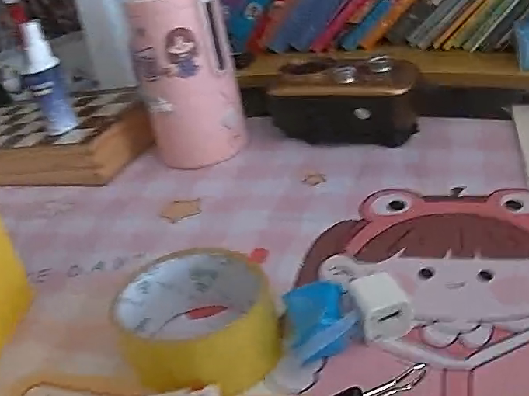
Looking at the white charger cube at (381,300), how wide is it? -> About 3 centimeters across.
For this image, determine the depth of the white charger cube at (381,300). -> Estimated at 30 centimeters.
